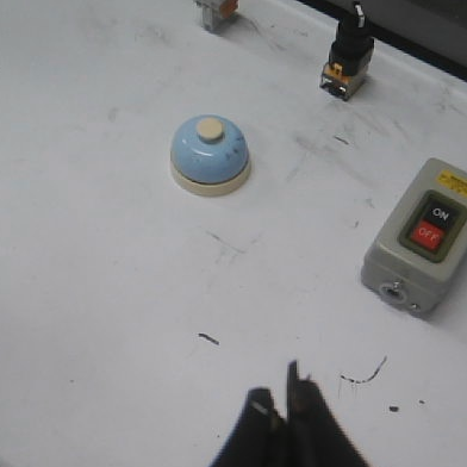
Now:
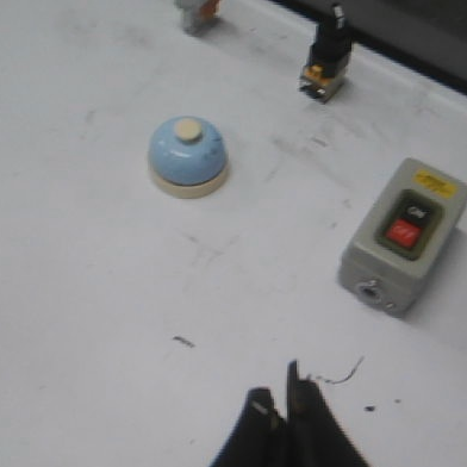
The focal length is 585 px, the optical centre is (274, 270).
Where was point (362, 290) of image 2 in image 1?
[386, 290]
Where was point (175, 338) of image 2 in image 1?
[200, 335]
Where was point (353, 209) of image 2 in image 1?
[375, 208]
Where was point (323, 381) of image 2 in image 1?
[346, 381]
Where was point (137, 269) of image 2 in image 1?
[160, 268]
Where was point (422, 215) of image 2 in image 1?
[446, 216]
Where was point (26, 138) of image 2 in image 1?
[50, 136]
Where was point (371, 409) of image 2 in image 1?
[395, 409]
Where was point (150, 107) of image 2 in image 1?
[172, 105]
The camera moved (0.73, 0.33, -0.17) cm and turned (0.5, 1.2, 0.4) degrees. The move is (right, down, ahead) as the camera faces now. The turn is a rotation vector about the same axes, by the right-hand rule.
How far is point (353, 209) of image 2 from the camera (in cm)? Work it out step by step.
In image 1: (375, 208)
Lens distortion: small
Corrected for the turn = (375, 208) rotated by (-0.5, -1.2, -0.4) degrees = (362, 213)
Disparity in x = 362 - 353 = 9 px, too small to triangulate
Depth by eye ~ 46.3 cm
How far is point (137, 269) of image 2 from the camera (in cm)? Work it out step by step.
In image 1: (160, 268)
Lens distortion: small
Corrected for the turn = (160, 268) rotated by (-0.5, -1.2, -0.4) degrees = (147, 274)
Disparity in x = 147 - 137 = 10 px
Pixels from centre = 147 - 274 = -127 px
Depth = (focal length * move right - pixels from centre * move ahead) / disparity = (585 * 0.73 - (-127) * (-0.17)) / 10 = (427.05 - 21.59) / 10 = 405.46 / 10 = 40.5 cm
